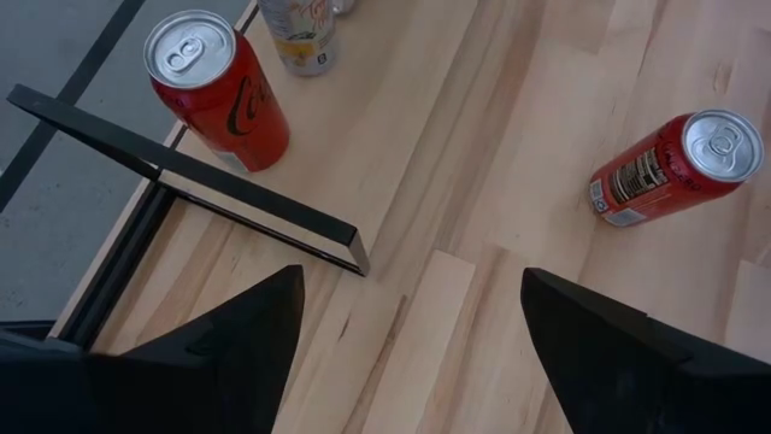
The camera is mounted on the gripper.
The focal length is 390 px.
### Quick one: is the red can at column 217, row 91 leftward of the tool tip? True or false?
true

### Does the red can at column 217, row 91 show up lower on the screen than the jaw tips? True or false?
false

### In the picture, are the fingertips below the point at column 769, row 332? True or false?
false

